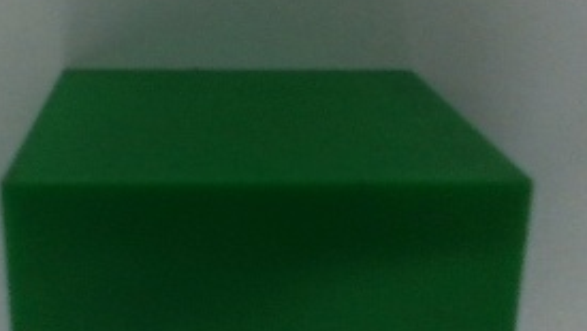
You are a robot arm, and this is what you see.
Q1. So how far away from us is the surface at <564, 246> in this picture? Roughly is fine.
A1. 18 centimeters.

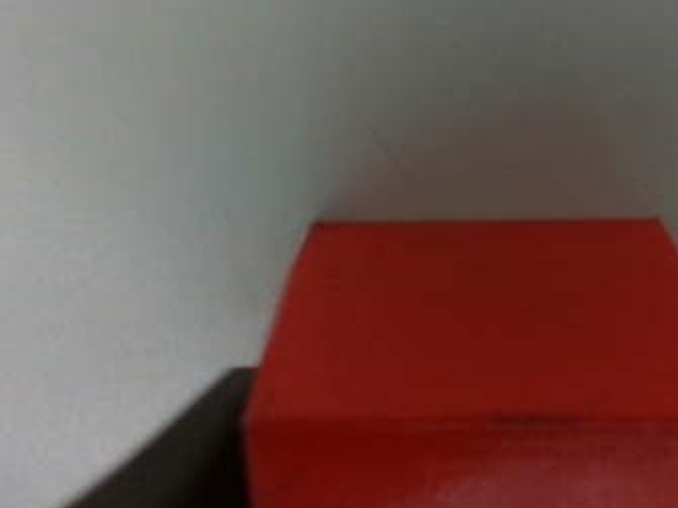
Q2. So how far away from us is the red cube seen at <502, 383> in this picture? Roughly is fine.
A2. 9 centimeters.

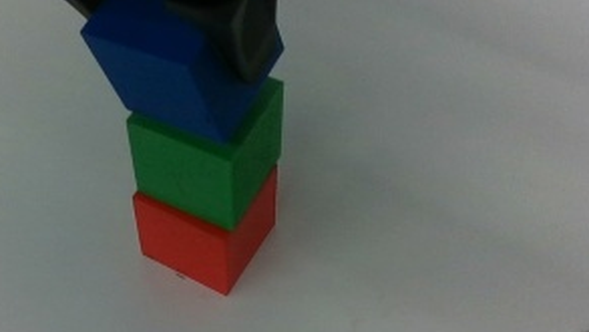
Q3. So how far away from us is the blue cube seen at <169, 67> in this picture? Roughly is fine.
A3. 31 centimeters.

